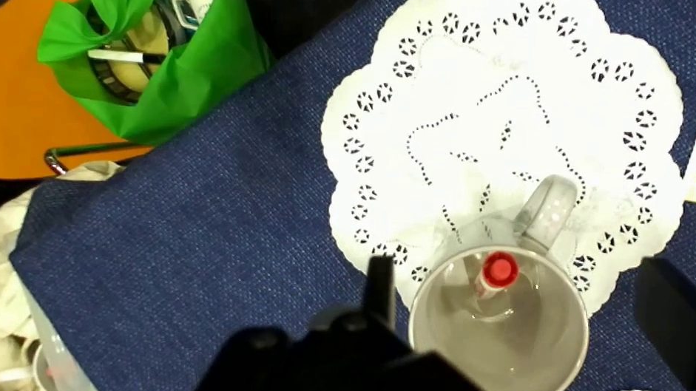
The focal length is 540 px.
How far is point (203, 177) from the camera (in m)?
0.407
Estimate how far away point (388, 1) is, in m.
0.374
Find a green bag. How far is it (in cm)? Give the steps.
Position in the image: (181, 63)
Edge pixels: (62, 88), (250, 16)
Size in pixels = √((250 − 62)² + (88 − 16)²) = 201 px
Real size ≈ 33.4 cm
Depth = focal length × real size ÷ size in pixels = 540 × 33.4 ÷ 201 = 89.7 cm
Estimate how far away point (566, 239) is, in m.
0.380
